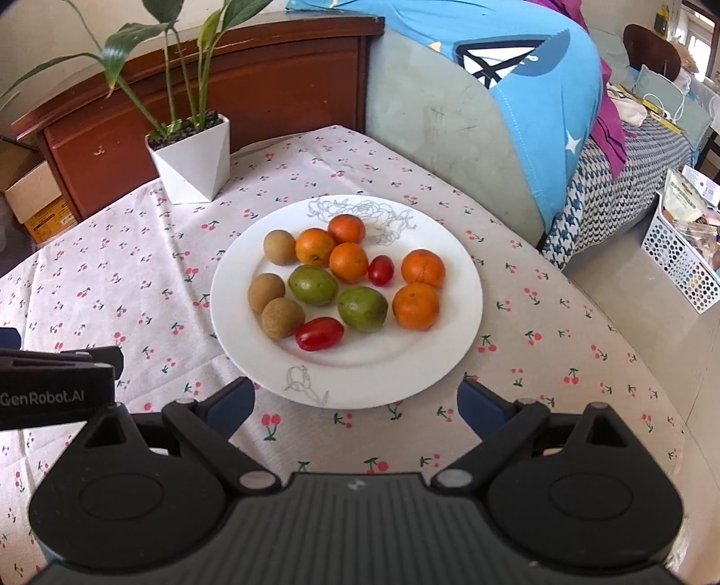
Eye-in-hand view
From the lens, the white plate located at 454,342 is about 21.6 cm away.
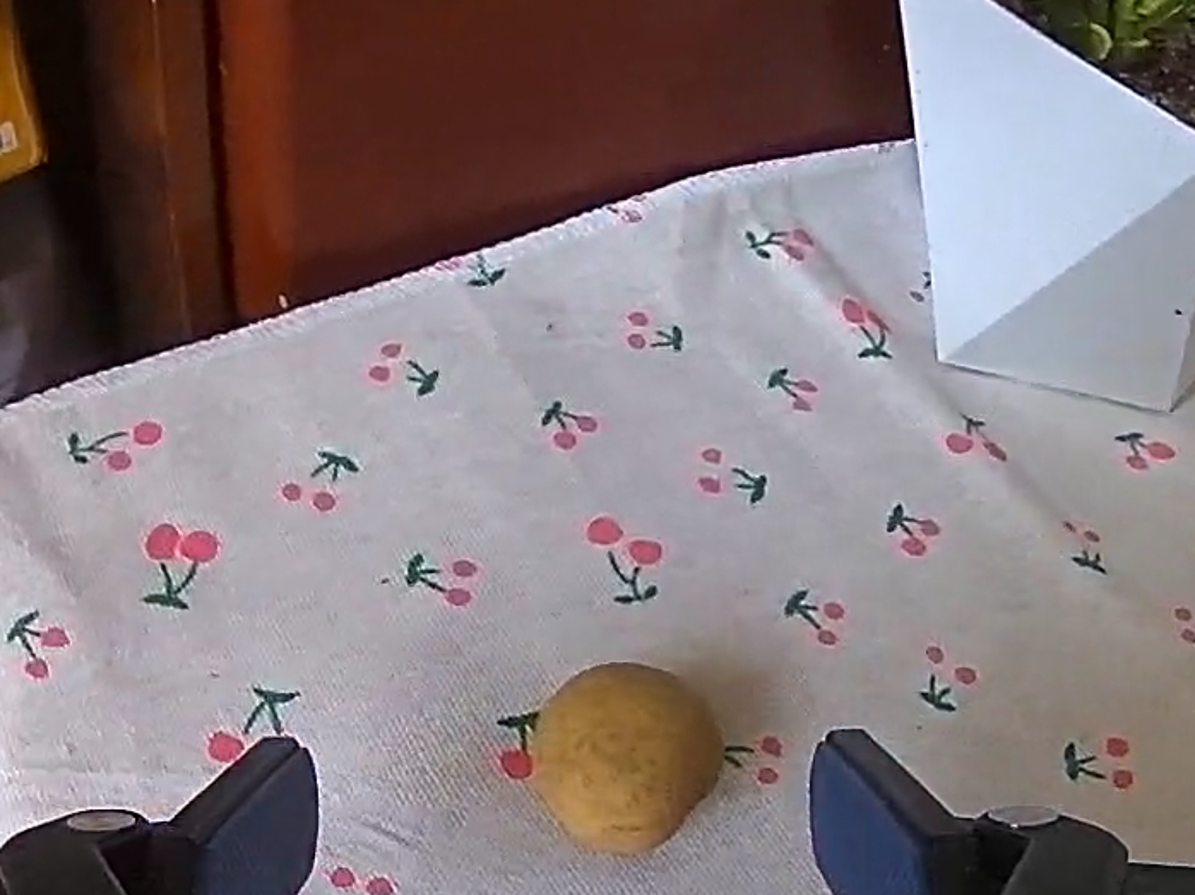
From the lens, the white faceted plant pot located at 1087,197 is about 22.2 cm away.
